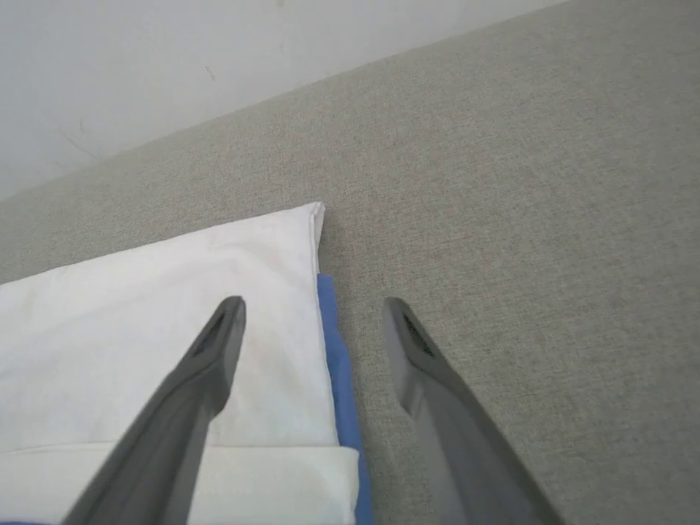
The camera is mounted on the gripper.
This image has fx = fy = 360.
Guess how far the spot at pixel column 461, row 335 is from the lens.
(a) 2.7 cm (b) 9.6 cm (c) 18.0 cm (d) 5.1 cm
(c)
How far is it from the spot at pixel column 675, row 439 over to the spot at pixel column 461, row 335?
(a) 8.9 cm (b) 19.1 cm
(a)
Depth of the spot at pixel column 43, row 310 from the viewer?
(a) 24.6 cm (b) 37.8 cm
(a)
Estimate how far from the lens the spot at pixel column 209, row 204 is.
(a) 55.6 cm (b) 29.5 cm (c) 15.6 cm
(b)
How far is the spot at pixel column 308, row 198 from where the picture was taken?
(a) 26.9 cm (b) 52.7 cm
(a)
Depth to the spot at pixel column 504, row 214, please.
(a) 22.0 cm (b) 12.6 cm
(a)
depth from camera for the spot at pixel column 198, row 240
(a) 89.3 cm (b) 24.5 cm (c) 12.8 cm (d) 46.8 cm
(b)
So how far away from us is the spot at pixel column 675, row 439 in this picture?
(a) 26.4 cm (b) 13.9 cm (c) 7.4 cm
(b)
